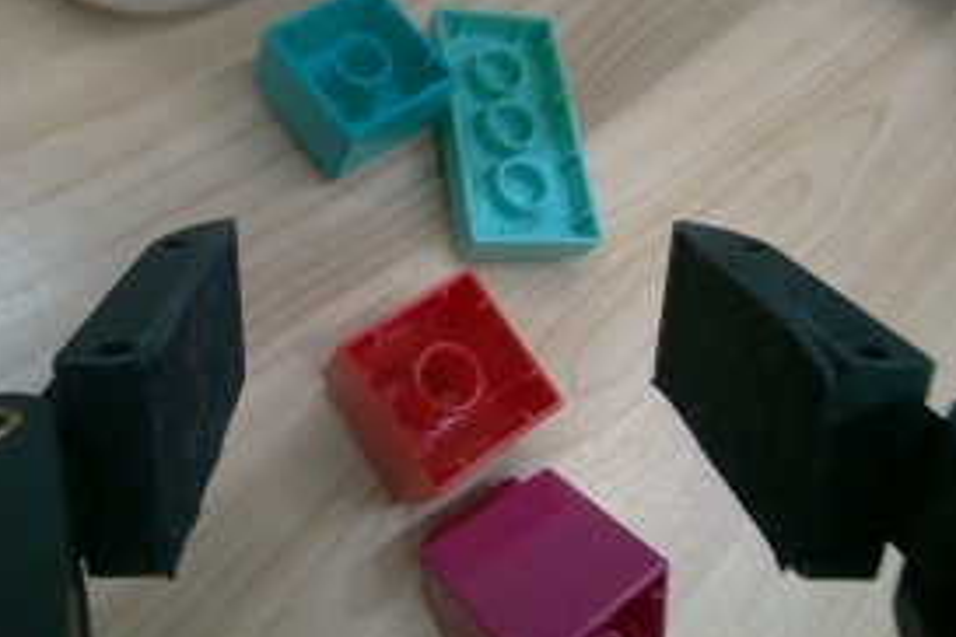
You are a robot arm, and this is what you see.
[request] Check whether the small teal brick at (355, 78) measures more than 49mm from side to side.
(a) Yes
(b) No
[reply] b
